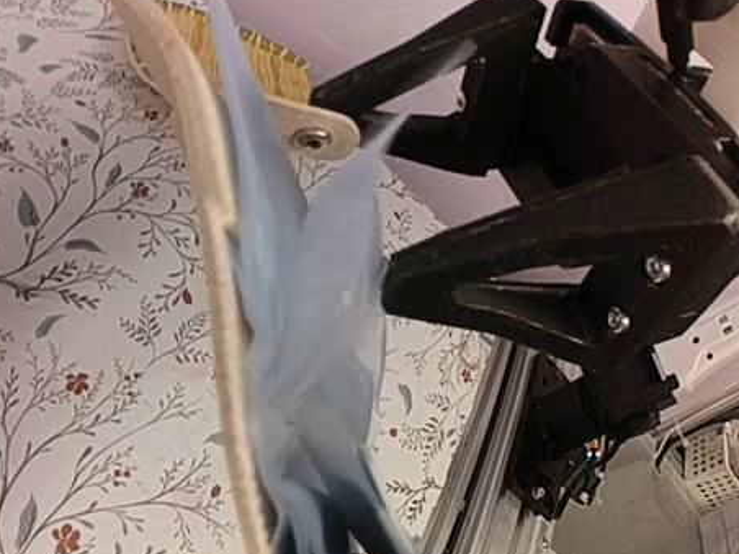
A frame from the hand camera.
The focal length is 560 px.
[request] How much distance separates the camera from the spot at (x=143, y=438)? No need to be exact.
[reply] It's 28 centimetres away.
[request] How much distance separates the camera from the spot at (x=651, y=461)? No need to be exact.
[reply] It's 68 centimetres away.
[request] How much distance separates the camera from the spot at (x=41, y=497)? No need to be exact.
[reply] It's 23 centimetres away.
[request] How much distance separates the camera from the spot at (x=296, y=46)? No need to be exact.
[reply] It's 67 centimetres away.
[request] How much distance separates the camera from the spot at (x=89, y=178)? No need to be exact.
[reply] It's 36 centimetres away.
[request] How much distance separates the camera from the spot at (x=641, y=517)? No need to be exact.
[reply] It's 59 centimetres away.
